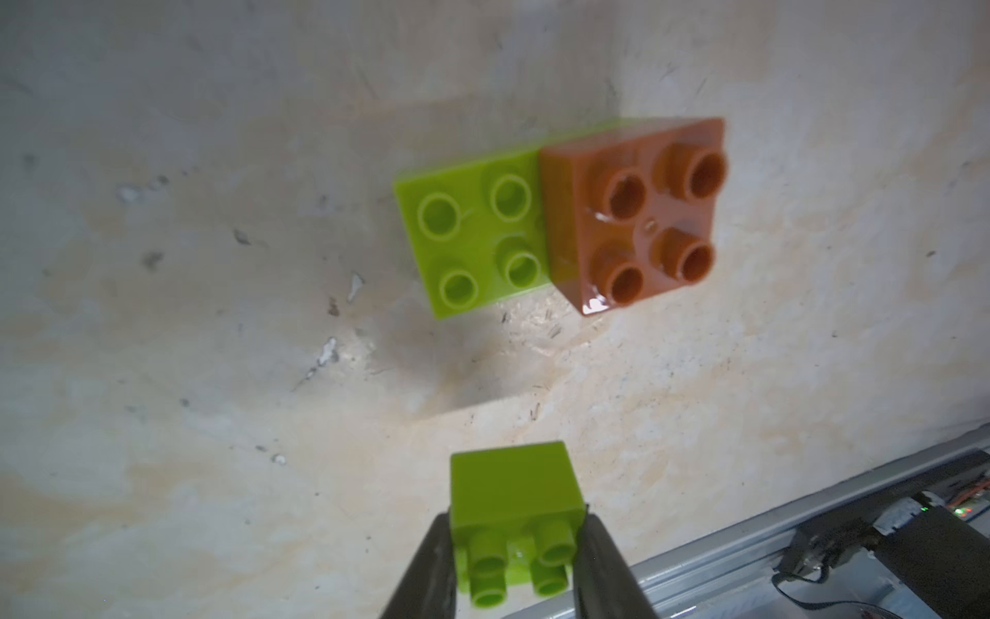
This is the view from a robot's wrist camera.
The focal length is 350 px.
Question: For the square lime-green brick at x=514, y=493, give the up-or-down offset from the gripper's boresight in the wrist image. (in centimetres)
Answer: up: 1.6 centimeters

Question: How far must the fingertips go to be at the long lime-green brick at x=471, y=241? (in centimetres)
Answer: 7.1 centimeters

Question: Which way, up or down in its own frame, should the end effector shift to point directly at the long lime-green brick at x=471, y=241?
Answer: up

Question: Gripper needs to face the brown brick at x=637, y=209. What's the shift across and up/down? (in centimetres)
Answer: right: 2.5 centimeters / up: 7.7 centimeters

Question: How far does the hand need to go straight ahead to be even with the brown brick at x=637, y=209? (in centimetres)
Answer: 0.6 centimeters

